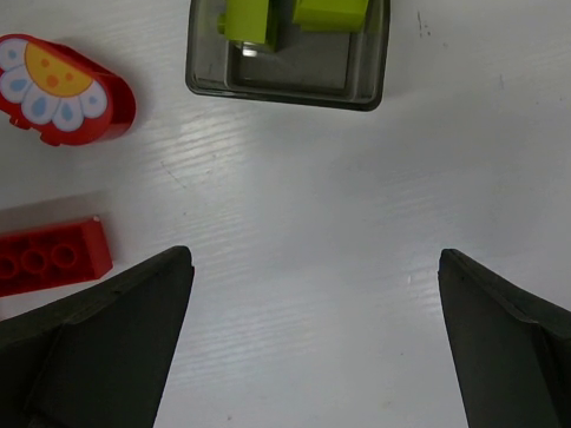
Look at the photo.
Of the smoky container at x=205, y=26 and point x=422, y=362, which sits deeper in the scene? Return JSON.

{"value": "point x=422, y=362"}

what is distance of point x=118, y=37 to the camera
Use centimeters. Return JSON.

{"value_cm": 24.8}

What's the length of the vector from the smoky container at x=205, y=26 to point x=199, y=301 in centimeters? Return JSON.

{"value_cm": 15.5}

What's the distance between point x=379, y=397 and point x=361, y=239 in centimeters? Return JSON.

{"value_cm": 10.4}

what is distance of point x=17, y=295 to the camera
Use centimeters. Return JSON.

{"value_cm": 28.3}

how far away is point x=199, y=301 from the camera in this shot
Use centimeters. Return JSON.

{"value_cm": 27.9}

